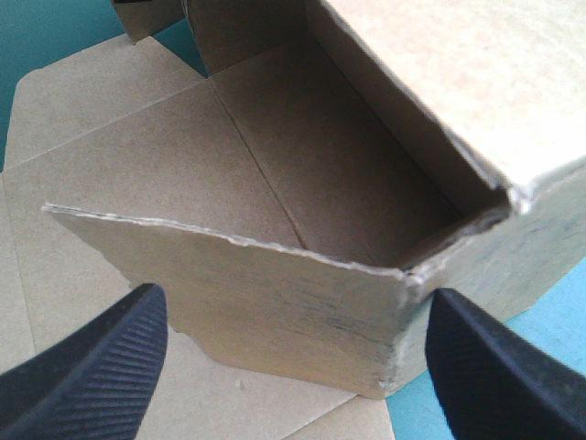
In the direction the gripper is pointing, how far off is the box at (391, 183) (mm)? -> The box at (391, 183): 189 mm.
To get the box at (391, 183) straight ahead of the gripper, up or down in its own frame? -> Go down.
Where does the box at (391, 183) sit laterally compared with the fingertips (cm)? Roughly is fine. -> My estimate is 7 cm right.
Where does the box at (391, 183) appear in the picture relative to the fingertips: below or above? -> The box at (391, 183) appears above the fingertips in the picture.
